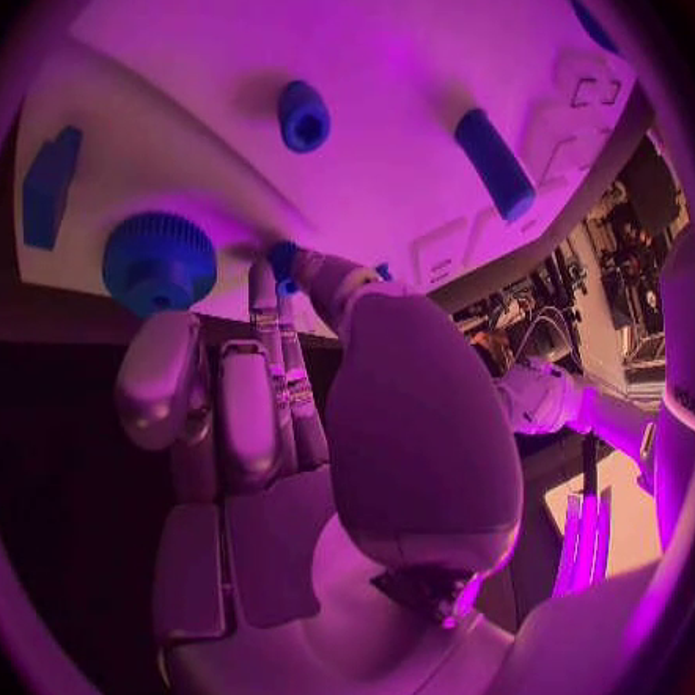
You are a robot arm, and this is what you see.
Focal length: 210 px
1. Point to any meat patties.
not in view
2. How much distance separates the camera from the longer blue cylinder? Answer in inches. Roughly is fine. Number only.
2
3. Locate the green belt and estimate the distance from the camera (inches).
green belt not found
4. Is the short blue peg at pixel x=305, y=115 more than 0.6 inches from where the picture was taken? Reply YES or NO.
YES
